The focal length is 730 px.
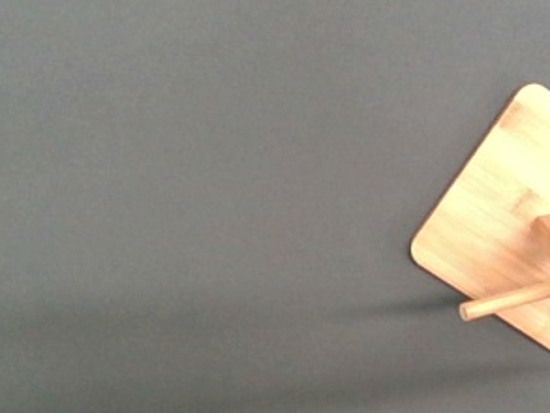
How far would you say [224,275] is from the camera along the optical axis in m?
0.581

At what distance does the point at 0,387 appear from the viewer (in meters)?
0.625

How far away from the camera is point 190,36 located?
55.1 centimetres

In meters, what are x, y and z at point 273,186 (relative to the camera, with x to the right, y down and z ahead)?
(0.000, -0.014, 0.563)

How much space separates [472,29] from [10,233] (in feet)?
1.256

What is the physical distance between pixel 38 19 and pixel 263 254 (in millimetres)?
232

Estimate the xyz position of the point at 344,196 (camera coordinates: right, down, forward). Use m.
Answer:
(0.054, -0.008, 0.557)

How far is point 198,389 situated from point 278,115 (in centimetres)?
23.3

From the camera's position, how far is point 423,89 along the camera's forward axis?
0.534m

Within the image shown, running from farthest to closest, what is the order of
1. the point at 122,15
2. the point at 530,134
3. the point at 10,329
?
the point at 10,329 > the point at 122,15 > the point at 530,134

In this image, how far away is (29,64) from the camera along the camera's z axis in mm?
571

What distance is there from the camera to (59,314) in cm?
60.6

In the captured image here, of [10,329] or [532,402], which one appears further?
[10,329]

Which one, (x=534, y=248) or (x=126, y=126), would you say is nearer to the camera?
(x=534, y=248)

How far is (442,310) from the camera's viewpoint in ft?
1.847

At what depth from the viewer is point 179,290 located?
58.9 cm

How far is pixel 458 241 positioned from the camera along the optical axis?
0.542 m

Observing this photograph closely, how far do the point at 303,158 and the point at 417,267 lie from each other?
0.122 m

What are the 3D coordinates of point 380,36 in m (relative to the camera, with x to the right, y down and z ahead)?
(0.077, -0.122, 0.532)

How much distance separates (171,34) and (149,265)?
0.175m

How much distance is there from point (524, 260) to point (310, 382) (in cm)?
19.9

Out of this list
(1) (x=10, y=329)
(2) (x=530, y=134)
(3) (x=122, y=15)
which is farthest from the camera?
(1) (x=10, y=329)
